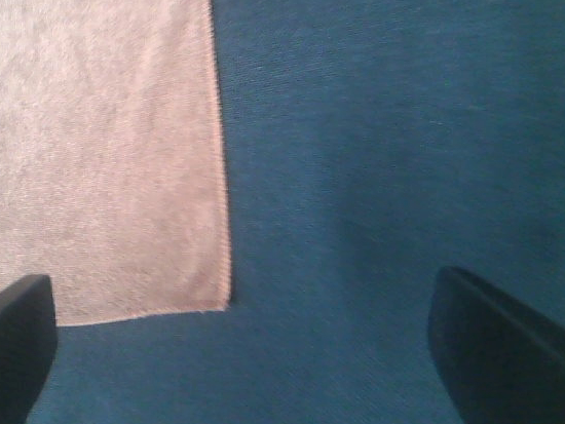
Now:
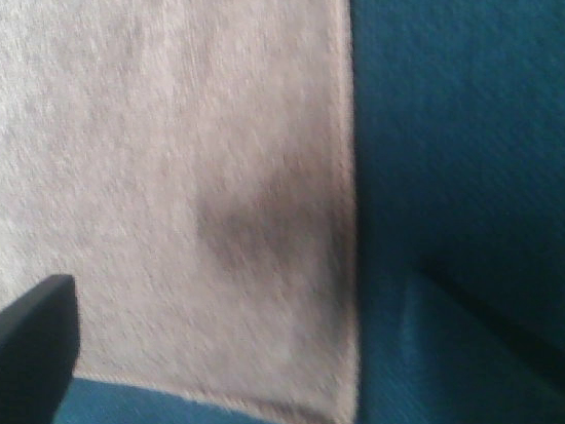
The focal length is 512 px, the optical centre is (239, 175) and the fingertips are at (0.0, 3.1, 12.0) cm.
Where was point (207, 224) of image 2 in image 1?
[150, 207]
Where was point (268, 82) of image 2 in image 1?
[183, 131]
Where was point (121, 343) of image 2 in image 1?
[89, 297]
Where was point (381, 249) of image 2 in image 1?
[238, 205]
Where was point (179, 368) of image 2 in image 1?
[129, 302]
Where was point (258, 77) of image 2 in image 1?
[178, 129]
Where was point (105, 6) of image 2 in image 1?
[96, 99]
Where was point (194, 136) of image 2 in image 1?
[144, 161]
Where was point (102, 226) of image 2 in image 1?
[82, 223]
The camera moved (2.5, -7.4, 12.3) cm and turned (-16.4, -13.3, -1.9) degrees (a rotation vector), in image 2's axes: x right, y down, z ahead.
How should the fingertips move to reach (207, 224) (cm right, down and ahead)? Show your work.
In image 1: (150, 207)
Lens distortion: small
Without the rotation = (150, 207) rotated by (16.4, 13.3, 1.9) degrees = (271, 57)
Disparity in y = 57 - 224 = -167 px
Pixels from centre = 57 - 175 = -118 px
Depth = (focal length × move down - pixels from centre × move ahead) / disparity = (512 × (-7.4) - (-118) × 12.3) / (-167) = (-3788.8 - (-1451.4)) / (-167) = -2337.4 / (-167) = 14.0 cm
Right of the camera = (x - centre x) × depth / focal length = (207 - 239) × 14.0 / 512 = -0.9 cm
Down from the camera = (y - centre y) × depth / focal length = (224 - 175) × 14.0 / 512 = 1.3 cm
From the fingertips = (right, down, depth) - fingertips = (-0.9, 1.3, 14.0) - (0.0, 3.1, 12.0) = (-0.9, -1.8, 2.0) cm
Would closing now pinch that exact spot? no
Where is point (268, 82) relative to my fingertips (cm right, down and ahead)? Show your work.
In image 1: (183, 131)
Lens distortion: small
Without the rotation = (183, 131) rotated by (16.4, 13.3, 1.9) degrees = (308, -26)
Disparity in y = -26 - 82 = -108 px
Pixels from centre = -26 - 175 = -201 px
Depth = (focal length × move down - pixels from centre × move ahead) / disparity = (512 × (-7.4) - (-201) × 12.3) / (-108) = (-3788.8 - (-2472.3)) / (-108) = -1316.5 / (-108) = 12.2 cm
Right of the camera = (x - centre x) × depth / focal length = (268 - 239) × 12.2 / 512 = 0.7 cm
Down from the camera = (y - centre y) × depth / focal length = (82 - 175) × 12.2 / 512 = -2.2 cm
From the fingertips = (right, down, depth) - fingertips = (0.7, -2.2, 12.2) - (0.0, 3.1, 12.0) = (0.7, -5.3, 0.2) cm
Would closing now pinch that exact spot? no
